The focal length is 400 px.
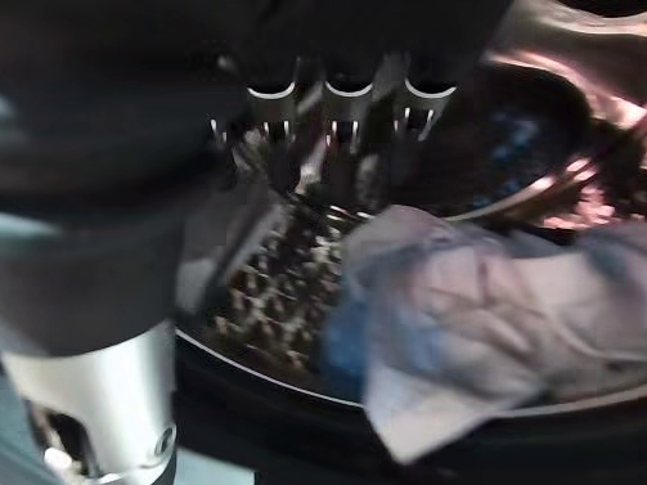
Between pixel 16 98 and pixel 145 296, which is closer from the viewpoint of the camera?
pixel 16 98

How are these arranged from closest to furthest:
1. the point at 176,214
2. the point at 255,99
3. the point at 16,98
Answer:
the point at 16,98 → the point at 176,214 → the point at 255,99

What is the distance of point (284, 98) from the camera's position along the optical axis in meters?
0.136

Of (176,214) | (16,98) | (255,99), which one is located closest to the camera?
(16,98)

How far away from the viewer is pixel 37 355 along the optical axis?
60 millimetres

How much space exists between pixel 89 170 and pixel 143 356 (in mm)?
37

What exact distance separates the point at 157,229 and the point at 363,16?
0.149 ft

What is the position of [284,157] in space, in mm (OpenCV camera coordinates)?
(-22, -48, 236)

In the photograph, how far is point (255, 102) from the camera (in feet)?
0.445

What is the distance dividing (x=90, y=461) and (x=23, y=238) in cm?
5.1

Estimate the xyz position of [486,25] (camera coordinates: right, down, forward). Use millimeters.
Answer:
(27, -37, 76)

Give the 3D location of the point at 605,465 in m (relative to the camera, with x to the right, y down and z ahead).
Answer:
(0.117, 0.093, 0.171)

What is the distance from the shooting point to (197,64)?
54 millimetres

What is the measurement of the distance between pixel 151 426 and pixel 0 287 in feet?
0.136

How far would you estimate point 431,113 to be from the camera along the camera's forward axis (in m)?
0.138

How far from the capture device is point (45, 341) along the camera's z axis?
0.195 ft

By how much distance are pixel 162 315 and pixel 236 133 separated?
315mm

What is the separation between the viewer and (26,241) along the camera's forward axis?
1.93 inches

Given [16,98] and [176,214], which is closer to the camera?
[16,98]

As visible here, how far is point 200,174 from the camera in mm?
61

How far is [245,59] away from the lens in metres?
0.076

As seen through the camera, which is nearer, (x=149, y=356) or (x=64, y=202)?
(x=64, y=202)
